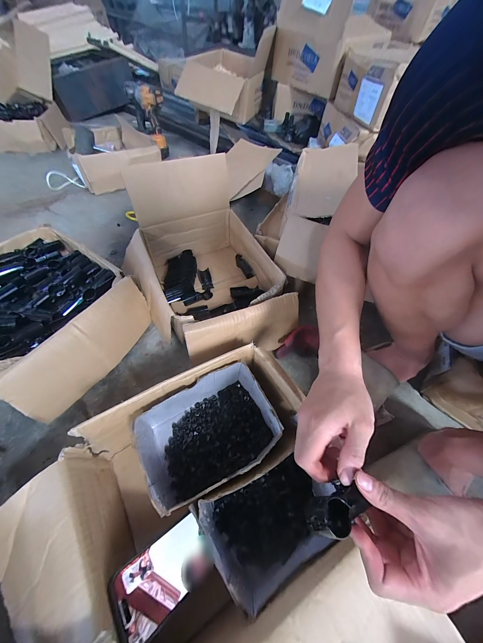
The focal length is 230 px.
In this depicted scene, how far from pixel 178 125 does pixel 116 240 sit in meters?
1.14

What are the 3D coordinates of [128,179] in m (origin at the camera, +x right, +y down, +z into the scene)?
(-0.258, -0.327, 0.524)

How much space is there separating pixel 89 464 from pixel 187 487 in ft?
0.52

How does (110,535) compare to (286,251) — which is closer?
(110,535)

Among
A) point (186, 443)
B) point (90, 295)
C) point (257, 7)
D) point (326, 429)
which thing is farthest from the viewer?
point (257, 7)

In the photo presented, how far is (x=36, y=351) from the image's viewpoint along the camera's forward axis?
1.302 ft

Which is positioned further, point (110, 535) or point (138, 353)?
point (138, 353)

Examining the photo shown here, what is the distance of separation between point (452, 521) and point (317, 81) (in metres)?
1.20

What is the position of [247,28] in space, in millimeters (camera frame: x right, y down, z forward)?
(38, -1748, 1359)

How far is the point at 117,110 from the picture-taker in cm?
171.0

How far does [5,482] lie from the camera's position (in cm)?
39.2

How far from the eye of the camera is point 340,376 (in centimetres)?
29.1

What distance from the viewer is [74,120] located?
5.081ft

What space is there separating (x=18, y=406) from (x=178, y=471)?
0.29m

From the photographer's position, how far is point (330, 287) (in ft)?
1.15

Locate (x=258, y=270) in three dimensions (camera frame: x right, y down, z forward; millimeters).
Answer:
(49, -146, 654)

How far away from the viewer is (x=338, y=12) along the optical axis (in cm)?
67.3

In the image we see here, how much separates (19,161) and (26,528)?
161.9 centimetres

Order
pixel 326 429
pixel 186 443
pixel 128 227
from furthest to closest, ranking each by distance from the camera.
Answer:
pixel 128 227
pixel 186 443
pixel 326 429

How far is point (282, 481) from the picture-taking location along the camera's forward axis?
14.81 inches

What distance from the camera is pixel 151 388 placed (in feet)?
1.20

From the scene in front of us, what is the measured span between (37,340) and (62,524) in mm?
330

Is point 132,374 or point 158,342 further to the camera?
point 158,342
